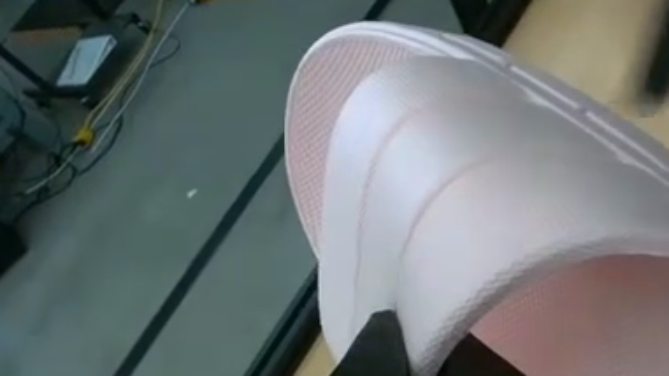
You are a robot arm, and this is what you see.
Say the depth of the surface at x=229, y=67. Answer in meters. Round it.
2.6 m

Is the surface at x=236, y=315 nearer to the camera than the surface at x=657, y=354, or the other way round?
the surface at x=657, y=354

which one is more distant the surface at x=55, y=108 or the surface at x=187, y=118
the surface at x=55, y=108

Camera-to-surface at x=21, y=225 range in meters? Round it.
2.8 m

